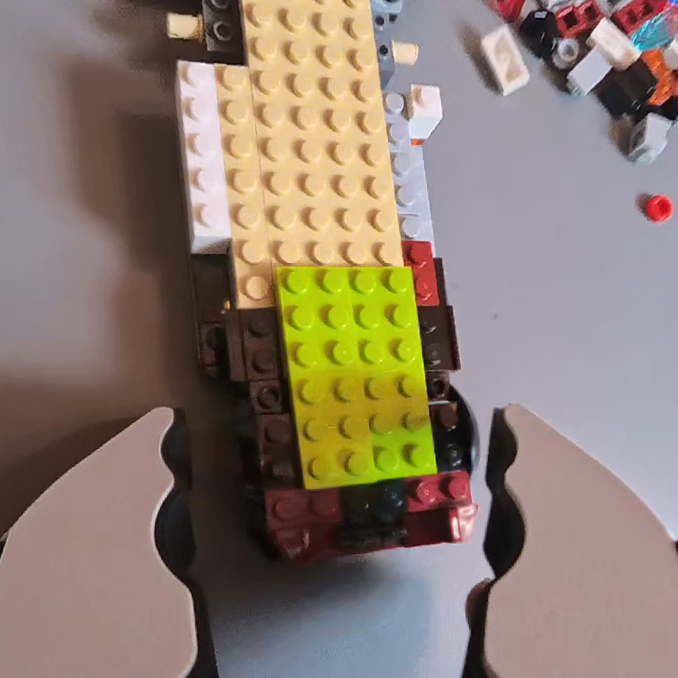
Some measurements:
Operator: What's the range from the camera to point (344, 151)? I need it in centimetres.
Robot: 16 centimetres.
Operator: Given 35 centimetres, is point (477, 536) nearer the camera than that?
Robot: Yes.
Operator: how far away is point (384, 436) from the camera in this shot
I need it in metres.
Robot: 0.14 metres.
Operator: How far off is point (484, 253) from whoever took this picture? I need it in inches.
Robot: 7 inches.
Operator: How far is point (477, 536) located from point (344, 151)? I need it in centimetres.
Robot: 10 centimetres.
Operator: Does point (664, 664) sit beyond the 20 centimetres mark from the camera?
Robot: No.
